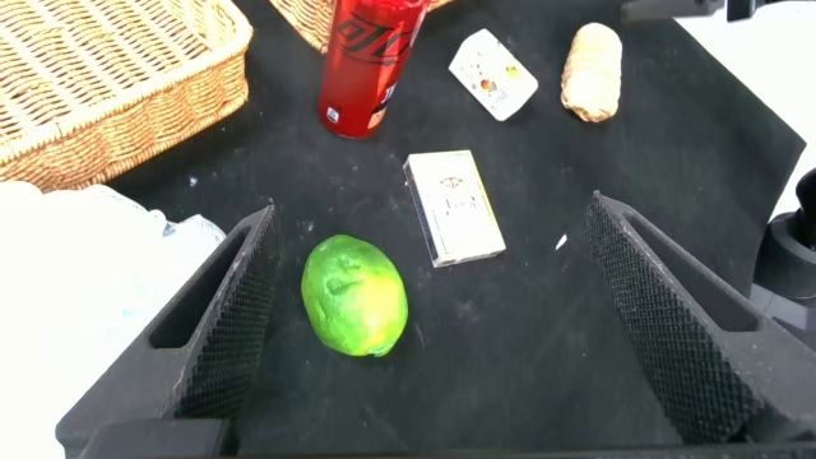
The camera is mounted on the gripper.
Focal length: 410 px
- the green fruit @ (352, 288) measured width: 0.061 m.
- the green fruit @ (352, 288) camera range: 0.247 m.
